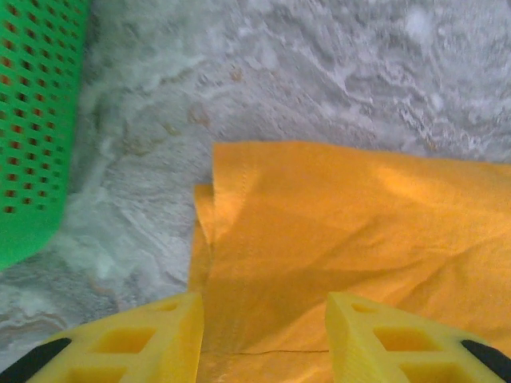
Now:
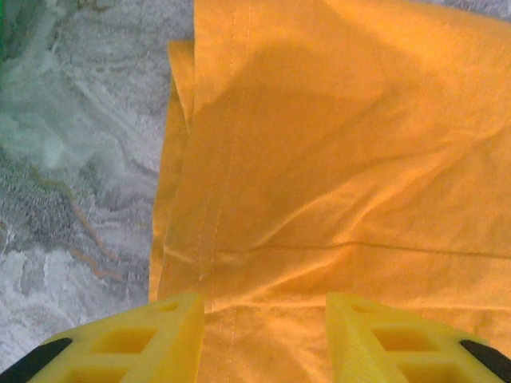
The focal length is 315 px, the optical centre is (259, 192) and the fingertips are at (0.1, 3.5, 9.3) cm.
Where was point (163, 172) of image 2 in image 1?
[190, 283]
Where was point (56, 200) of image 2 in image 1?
[106, 304]
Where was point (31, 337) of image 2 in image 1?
out of view
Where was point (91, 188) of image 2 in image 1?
[133, 295]
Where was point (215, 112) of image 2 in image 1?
[232, 234]
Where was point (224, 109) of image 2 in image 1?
[239, 232]
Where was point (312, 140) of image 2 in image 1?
[311, 260]
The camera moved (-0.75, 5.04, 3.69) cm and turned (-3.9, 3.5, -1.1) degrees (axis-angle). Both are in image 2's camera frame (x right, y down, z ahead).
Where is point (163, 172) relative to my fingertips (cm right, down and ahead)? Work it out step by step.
In image 1: (190, 283)
Lens distortion: small
Corrected for the turn = (190, 283) rotated by (3.9, -3.5, 1.1) degrees = (169, 260)
Shift in y = 260 − 172 = 88 px
Pixels from centre = 260 − 192 = 68 px
Depth = (focal length × move down − pixels from centre × move ahead) / shift = (315 × 5.04 − 68 × 3.69) / 88 = (1587.6 − 250.92) / 88 = 1336.68 / 88 = 15.2 cm
Right of the camera = (x − centre x) × depth / focal length = (163 − 259) × 15.2 / 315 = -4.6 cm
Down from the camera = (y − centre y) × depth / focal length = (172 − 192) × 15.2 / 315 = -1.0 cm
Offset = (right, down, depth) − fingertips = (-4.6, -1.0, 15.2) − (0.1, 3.5, 9.3) = (-4.7, -4.5, 5.9) cm
Between the fingers? no
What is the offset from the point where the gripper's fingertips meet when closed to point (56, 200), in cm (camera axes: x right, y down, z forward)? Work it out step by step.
In image 1: (106, 304)
Lens distortion: small
Corrected for the turn = (106, 304) rotated by (3.9, -3.5, 1.1) degrees = (83, 280)
Shift in y = 280 − 200 = 80 px
Pixels from centre = 280 − 192 = 88 px
Depth = (focal length × move down − pixels from centre × move ahead) / shift = (315 × 5.04 − 88 × 3.69) / 80 = (1587.6 − 324.72) / 80 = 1262.88 / 80 = 15.8 cm
Right of the camera = (x − centre x) × depth / focal length = (56 − 259) × 15.8 / 315 = -10.2 cm
Down from the camera = (y − centre y) × depth / focal length = (200 − 192) × 15.8 / 315 = 0.4 cm
Offset = (right, down, depth) − fingertips = (-10.2, 0.4, 15.8) − (0.1, 3.5, 9.3) = (-10.3, -3.1, 6.5) cm
Between the fingers? no
